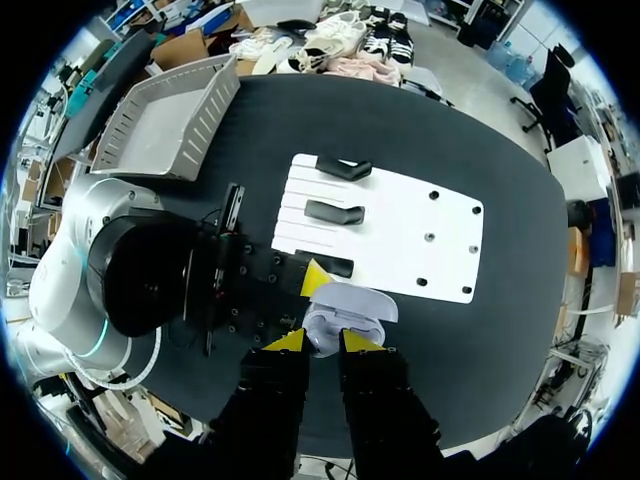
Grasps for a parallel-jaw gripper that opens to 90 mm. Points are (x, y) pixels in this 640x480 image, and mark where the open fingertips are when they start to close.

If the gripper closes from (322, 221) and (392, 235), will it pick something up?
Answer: No

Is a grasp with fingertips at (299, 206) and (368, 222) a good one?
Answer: Yes

